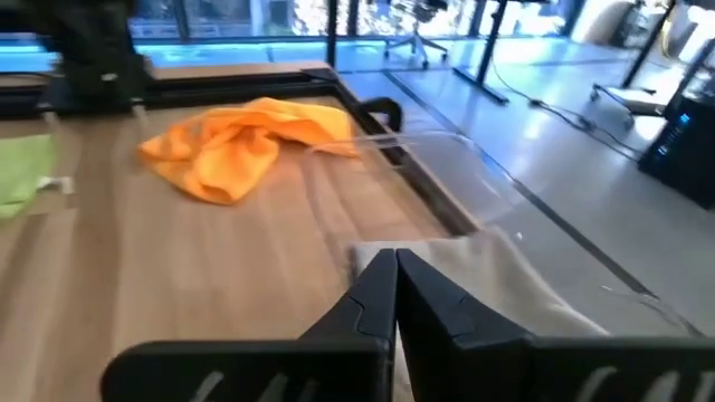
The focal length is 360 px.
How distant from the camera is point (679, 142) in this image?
221.3cm

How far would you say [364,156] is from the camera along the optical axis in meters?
0.513

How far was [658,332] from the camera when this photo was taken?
4.585 ft

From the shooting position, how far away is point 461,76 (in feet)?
11.287

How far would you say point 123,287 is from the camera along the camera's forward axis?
0.307 meters

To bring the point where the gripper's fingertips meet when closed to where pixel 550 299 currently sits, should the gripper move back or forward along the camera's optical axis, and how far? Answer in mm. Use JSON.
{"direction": "forward", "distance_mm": 143}

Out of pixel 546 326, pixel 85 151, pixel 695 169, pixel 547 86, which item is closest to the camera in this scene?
pixel 546 326

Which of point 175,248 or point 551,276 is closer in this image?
point 175,248

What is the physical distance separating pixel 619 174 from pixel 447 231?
249.0 centimetres

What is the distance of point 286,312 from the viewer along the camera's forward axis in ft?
1.007

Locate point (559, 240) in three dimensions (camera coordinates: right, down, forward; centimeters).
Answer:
(95.7, 18.7, 176.1)

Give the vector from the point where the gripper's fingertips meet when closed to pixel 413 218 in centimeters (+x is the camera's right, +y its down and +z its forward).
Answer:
(4.8, 0.0, 31.1)

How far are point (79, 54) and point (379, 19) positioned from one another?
3.561m

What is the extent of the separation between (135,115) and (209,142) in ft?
0.561

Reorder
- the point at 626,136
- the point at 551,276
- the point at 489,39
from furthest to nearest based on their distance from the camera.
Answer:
the point at 489,39, the point at 626,136, the point at 551,276

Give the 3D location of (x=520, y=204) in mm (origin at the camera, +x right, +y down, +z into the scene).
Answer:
(845, 14, 1948)

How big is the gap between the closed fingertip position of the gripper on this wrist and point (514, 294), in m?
0.197

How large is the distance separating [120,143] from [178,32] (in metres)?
3.427

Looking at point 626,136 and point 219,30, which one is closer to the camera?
point 626,136

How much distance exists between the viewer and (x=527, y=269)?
0.922ft

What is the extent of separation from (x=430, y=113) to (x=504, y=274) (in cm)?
258.3

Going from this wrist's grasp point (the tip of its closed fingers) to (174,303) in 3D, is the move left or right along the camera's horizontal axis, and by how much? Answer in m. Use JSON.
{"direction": "left", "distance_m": 0.168}

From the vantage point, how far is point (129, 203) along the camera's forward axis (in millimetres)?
386

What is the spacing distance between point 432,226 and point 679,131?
2.630m

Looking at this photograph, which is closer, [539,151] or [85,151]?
[85,151]

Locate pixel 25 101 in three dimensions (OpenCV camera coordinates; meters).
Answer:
(-0.467, -0.140, 0.496)

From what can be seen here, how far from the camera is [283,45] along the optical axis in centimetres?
347.4
